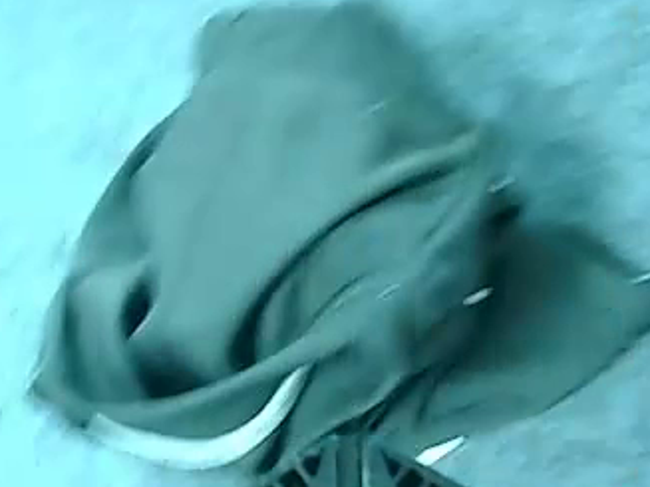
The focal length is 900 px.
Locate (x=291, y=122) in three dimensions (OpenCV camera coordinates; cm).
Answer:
(-0.8, -3.1, 23.2)

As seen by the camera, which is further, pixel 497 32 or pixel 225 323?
pixel 497 32

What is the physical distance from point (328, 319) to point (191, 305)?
44 millimetres

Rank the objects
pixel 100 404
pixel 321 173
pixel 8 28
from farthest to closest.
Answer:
pixel 8 28, pixel 100 404, pixel 321 173

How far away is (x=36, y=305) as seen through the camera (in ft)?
1.200

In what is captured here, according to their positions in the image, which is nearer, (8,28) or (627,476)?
(627,476)

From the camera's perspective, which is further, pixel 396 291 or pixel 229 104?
pixel 229 104

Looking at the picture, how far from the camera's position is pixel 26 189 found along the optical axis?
39.1cm

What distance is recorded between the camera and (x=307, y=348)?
0.677 feet

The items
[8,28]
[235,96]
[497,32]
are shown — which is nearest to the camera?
[235,96]

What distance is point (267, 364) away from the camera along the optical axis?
8.49 inches

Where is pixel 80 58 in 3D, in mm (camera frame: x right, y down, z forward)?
(-103, -78, 403)

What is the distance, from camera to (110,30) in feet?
1.310

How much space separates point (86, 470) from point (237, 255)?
13.9 centimetres

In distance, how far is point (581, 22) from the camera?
290 mm

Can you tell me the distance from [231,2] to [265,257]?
179 mm

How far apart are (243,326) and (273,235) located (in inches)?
1.02

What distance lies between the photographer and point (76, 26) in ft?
1.346

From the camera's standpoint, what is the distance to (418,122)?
0.227m

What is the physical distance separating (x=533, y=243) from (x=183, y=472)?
143 mm

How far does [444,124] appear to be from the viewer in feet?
0.749

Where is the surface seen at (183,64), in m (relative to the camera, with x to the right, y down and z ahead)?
(-0.056, -0.071, 0.372)

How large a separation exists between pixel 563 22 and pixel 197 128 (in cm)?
12.7
